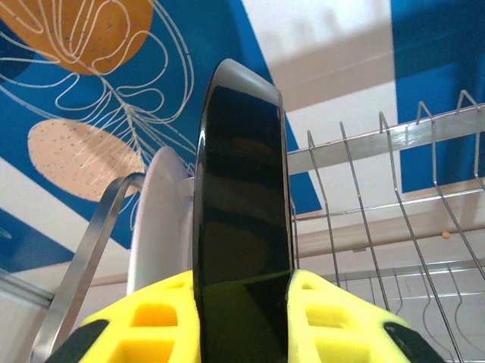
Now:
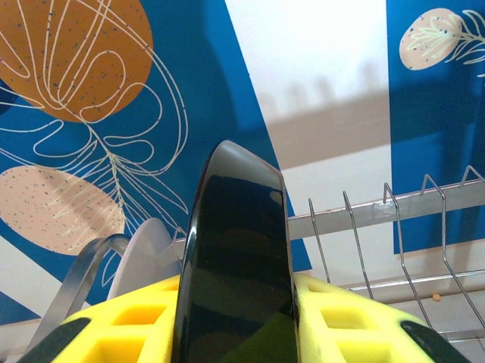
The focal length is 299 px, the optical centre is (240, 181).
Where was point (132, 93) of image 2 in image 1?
[138, 42]
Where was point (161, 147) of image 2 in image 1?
[170, 95]
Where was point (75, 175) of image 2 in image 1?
[95, 126]
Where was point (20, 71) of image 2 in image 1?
[34, 26]
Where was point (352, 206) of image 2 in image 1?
[351, 137]
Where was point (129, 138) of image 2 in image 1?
[140, 87]
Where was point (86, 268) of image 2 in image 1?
[111, 204]
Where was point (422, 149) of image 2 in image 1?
[429, 83]
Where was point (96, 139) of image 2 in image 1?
[110, 90]
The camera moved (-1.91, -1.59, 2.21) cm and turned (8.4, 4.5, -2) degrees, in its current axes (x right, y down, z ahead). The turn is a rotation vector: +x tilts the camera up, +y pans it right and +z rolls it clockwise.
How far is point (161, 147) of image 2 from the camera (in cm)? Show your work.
Same point in image 1: (170, 95)
Lens distortion: small
With the camera's turn undone = (170, 95) rotated by (-8.4, -4.5, 2) degrees = (150, 137)
Parallax in x = 150 - 161 = -11 px
Pixels from centre = 150 - 240 = -90 px
Depth = (focal length × move right - pixels from centre × move ahead) / parallax = (299 × (-1.91) - (-90) × 2.21) / (-11) = (-571.09 - (-198.9)) / (-11) = -372.19 / (-11) = 33.8 cm
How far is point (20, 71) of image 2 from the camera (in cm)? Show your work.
Same point in image 1: (34, 26)
Lens distortion: small
With the camera's turn undone = (34, 26) rotated by (-8.4, -4.5, 2) degrees = (17, 64)
Parallax in y = 64 - 71 = -7 px, too small to triangulate
Depth ≈ 28.0 cm
